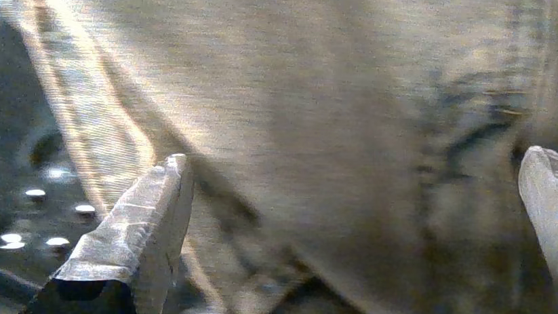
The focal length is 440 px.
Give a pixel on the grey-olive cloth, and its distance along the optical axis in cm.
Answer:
[326, 104], 15.5 cm

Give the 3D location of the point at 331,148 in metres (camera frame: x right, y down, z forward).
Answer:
(0.018, -0.003, 0.154)

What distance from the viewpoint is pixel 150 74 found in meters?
0.143

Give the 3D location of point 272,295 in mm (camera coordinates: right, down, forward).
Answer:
(-2, 48, 151)

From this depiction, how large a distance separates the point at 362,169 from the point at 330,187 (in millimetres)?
14

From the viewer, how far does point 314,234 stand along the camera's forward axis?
15.2 cm

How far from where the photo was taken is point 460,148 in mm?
158

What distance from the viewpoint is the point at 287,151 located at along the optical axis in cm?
15.1

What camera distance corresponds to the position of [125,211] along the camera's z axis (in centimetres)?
9.8

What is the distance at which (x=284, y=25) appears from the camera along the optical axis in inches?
6.07

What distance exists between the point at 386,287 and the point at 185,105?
0.092m

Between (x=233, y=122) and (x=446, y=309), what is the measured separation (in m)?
0.099

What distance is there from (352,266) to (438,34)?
8.9 cm

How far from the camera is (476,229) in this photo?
5.91 inches

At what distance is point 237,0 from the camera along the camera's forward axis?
151mm
